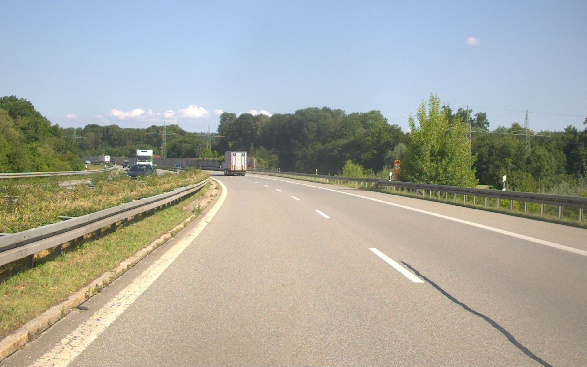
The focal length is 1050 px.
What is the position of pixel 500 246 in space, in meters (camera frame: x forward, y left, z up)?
(19.98, -3.99, -1.26)

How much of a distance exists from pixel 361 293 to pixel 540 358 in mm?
4357

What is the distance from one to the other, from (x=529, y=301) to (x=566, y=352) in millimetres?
3506

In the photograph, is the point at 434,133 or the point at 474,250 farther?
the point at 434,133

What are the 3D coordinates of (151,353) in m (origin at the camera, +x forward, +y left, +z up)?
(8.51, 1.14, -1.40)

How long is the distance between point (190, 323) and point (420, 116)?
59.7 metres

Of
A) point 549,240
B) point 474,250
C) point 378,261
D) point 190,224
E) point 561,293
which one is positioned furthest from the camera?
point 190,224

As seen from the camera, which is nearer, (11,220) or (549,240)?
(11,220)

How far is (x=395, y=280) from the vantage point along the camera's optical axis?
554 inches

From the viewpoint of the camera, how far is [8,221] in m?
12.5

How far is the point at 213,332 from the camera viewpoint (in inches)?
381

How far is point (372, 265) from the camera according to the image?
16293 mm

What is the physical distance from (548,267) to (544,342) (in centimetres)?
703

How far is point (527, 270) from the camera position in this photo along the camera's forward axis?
1550 cm

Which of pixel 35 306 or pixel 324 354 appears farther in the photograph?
pixel 35 306

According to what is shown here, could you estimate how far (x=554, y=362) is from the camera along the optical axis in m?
8.17

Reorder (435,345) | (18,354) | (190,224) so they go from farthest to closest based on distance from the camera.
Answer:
1. (190,224)
2. (435,345)
3. (18,354)

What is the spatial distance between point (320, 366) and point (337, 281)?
596cm

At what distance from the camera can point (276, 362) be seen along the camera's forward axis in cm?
814

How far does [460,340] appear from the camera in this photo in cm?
935

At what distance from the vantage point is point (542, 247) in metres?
19.8

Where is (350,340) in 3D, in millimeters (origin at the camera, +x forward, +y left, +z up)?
(9225, -515, -1407)

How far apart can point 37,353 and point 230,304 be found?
3381 millimetres
